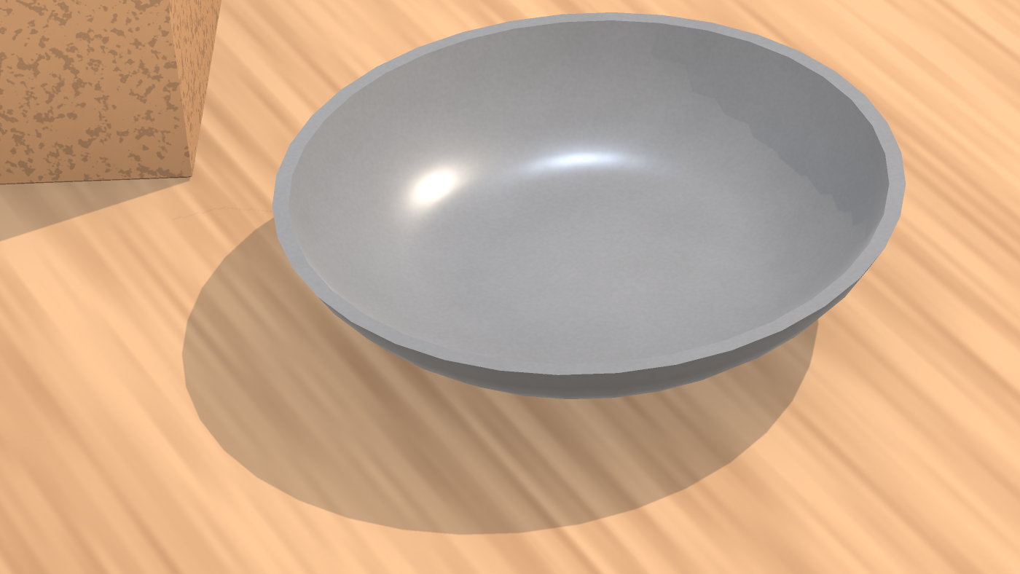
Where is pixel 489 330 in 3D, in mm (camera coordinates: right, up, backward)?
(-4, -8, -588)

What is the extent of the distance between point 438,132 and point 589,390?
0.307ft

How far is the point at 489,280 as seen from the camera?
0.600 metres

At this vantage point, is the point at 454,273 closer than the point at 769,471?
No

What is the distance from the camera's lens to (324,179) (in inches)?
23.78

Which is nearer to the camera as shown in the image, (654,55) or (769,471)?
(769,471)

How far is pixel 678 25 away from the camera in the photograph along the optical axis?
2.064 ft

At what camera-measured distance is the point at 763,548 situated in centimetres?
54.2

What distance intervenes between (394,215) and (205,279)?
38mm

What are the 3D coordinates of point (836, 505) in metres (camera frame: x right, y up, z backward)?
(0.056, -0.037, -0.550)

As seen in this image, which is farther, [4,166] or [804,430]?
[4,166]

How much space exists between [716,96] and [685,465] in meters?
0.095

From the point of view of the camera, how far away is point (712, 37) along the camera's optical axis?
62.7 cm

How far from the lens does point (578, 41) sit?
2.076 ft

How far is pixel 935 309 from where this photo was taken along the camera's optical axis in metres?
0.592

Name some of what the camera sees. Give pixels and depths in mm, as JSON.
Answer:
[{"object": "bowl", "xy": [589, 202], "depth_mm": 619}]

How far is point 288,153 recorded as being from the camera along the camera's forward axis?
60.1 cm

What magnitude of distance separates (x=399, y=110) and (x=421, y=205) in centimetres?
2.0
